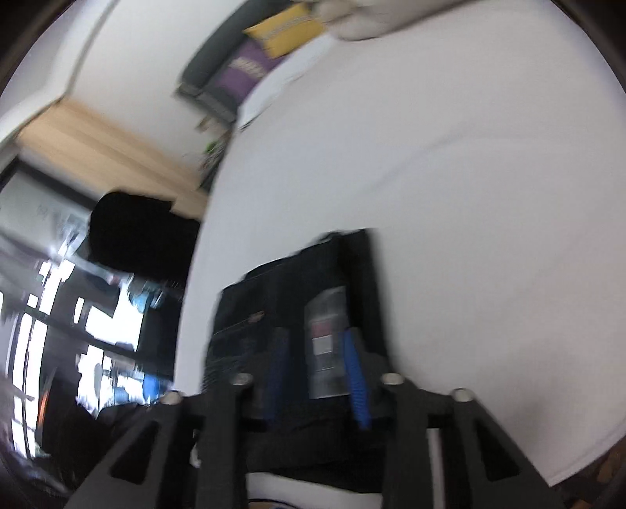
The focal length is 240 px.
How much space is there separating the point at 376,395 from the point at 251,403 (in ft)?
0.13

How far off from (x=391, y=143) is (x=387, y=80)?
0.842ft

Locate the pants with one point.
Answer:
(274, 294)

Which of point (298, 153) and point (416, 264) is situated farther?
point (298, 153)

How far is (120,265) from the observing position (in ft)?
3.77

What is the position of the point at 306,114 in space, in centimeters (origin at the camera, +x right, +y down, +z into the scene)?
(-2.0, -47.7, 62.9)

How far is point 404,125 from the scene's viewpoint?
313 millimetres

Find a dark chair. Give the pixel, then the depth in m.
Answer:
(137,235), 1.260 m

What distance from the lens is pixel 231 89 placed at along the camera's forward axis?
4.346ft

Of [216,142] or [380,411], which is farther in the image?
[216,142]

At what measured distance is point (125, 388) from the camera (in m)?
1.94

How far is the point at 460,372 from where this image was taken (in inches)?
6.33

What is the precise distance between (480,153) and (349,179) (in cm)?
20.1

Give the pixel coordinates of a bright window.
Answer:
[98,321]

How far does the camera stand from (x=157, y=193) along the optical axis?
66.07 inches

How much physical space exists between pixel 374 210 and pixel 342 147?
193 millimetres

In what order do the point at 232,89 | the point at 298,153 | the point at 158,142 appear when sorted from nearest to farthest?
the point at 298,153
the point at 232,89
the point at 158,142

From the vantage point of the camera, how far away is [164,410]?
58mm

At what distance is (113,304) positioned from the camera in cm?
207.0

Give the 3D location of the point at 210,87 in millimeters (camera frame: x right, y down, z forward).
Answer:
(-855, -1527, 1465)
